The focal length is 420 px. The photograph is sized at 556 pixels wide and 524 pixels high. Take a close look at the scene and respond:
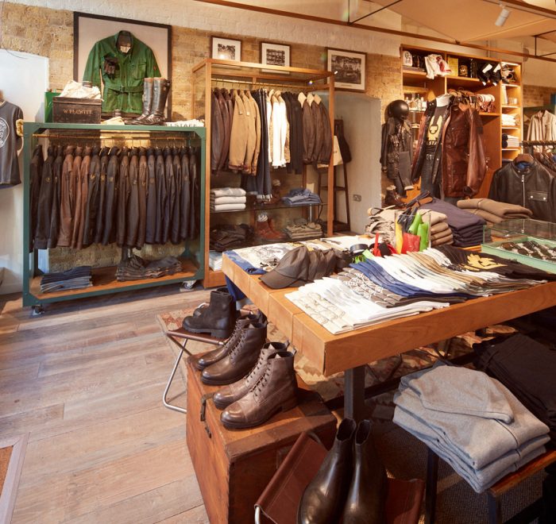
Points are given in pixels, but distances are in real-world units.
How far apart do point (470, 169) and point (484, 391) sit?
151 inches

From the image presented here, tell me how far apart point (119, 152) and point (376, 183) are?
3.72m

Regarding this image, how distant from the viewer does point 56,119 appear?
343cm

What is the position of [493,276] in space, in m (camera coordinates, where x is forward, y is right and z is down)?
(1.63, 0.84, 0.06)

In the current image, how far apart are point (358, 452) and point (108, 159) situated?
3475 millimetres

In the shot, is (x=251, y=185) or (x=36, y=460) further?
(x=251, y=185)

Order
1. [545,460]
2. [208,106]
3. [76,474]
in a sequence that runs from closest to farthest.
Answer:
[545,460] < [76,474] < [208,106]

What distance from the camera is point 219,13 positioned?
4562mm

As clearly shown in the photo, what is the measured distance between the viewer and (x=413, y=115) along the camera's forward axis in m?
6.20

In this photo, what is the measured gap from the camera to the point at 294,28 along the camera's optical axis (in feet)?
16.5

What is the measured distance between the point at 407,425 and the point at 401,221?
105 cm

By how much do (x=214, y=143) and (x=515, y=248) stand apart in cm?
289

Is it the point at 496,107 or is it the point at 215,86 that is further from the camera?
the point at 496,107

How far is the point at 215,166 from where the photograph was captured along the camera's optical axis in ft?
13.3

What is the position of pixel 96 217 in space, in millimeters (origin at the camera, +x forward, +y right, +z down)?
(3707, -1611, -391)

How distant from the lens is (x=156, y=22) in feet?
14.0

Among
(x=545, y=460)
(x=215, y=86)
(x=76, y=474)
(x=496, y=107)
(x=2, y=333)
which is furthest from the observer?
(x=496, y=107)

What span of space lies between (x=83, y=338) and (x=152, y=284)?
98cm

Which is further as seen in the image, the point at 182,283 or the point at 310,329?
the point at 182,283

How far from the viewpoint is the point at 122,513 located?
5.07ft

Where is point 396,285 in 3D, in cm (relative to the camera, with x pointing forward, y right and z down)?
(147, 42, 8)

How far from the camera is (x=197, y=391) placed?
1.62 meters

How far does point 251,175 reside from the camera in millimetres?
4465
